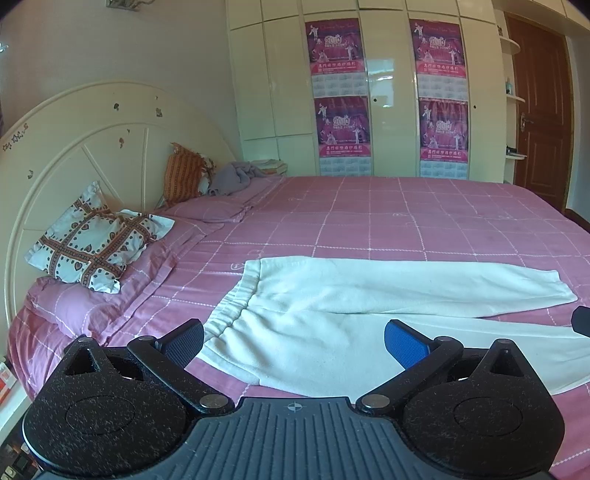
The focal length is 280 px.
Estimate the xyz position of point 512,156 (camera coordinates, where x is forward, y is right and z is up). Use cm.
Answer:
(157.0, 172.5, 78.6)

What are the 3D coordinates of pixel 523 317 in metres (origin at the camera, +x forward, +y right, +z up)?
(0.412, 0.473, -0.128)

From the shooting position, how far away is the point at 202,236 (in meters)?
0.903

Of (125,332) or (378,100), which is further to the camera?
(378,100)

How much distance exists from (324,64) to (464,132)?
3.629 ft

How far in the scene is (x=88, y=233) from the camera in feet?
2.140

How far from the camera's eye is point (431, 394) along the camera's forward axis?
0.197 ft

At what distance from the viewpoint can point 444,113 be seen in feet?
5.055

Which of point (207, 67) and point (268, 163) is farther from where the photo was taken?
point (268, 163)

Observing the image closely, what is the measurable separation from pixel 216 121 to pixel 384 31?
1.333m

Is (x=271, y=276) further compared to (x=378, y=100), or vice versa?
(x=378, y=100)

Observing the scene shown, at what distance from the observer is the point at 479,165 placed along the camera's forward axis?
163.5 cm

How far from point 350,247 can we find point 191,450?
72.2 centimetres

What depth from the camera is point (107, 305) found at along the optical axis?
561mm

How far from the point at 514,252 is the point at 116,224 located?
118.5 centimetres

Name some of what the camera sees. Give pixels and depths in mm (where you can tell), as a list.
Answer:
- orange pillow (184, 174): 1174 mm
- brown door (542, 111)
- patterned pillow (96, 240): 646 mm
- grey cloth (236, 177): 1356 mm
- pink checked bed (406, 222): 834 mm
- cream headboard (74, 148): 681 mm

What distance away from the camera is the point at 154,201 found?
112.8 centimetres

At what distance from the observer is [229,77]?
170.8 cm
